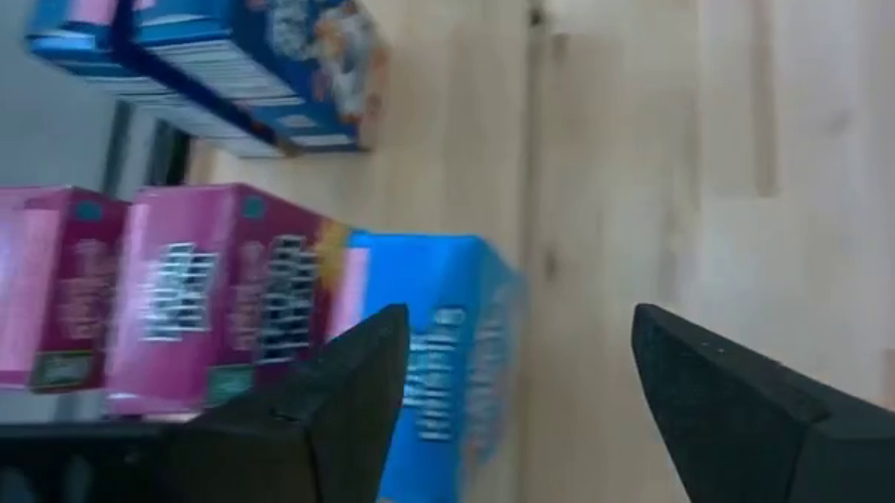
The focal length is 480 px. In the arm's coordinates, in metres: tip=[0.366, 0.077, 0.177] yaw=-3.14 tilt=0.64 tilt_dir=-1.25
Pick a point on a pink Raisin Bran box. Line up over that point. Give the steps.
Pink Raisin Bran box: pixel (61, 221)
Going straight down, the gripper lands at: (569, 348)
Gap right in the image ≈ -0.165 m
Gap up in the image ≈ 0.038 m
Image right, in the arm's axes = (cos(yaw), sin(yaw)) = (cos(-3.14), sin(-3.14)) = (-1.000, -0.002)
Image up, in the arm's axes = (-sin(yaw), cos(yaw)) = (0.002, -1.000)
Move = gap right × image right + gap up × image up = -0.165 × (-1.000, -0.002) + 0.038 × (0.002, -1.000) = (0.165, -0.038) m
Goal = tip + move = (0.366, 0.077) + (0.165, -0.038) = (0.531, 0.039) m
Length of the move = √(0.165² + (-0.038)²) = 0.169 m
Lined up before moving (within 0.02 m)? 0.169 ≥ 0.02, so no
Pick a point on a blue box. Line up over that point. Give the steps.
Blue box: pixel (261, 30)
Going straight down, the gripper lands at: (569, 348)
Gap right in the image ≈ -0.103 m
Gap up in the image ≈ 0.115 m
Image right, in the arm's axes = (cos(yaw), sin(yaw)) = (cos(-3.14), sin(-3.14)) = (-1.000, -0.002)
Image up, in the arm's axes = (-sin(yaw), cos(yaw)) = (0.002, -1.000)
Move = gap right × image right + gap up × image up = -0.103 × (-1.000, -0.002) + 0.115 × (0.002, -1.000) = (0.103, -0.115) m
Goal = tip + move = (0.366, 0.077) + (0.103, -0.115) = (0.469, -0.038) m
Length of the move = √(0.103² + (-0.115)²) = 0.154 m
Lined up before moving (within 0.02 m)? 0.154 ≥ 0.02, so no
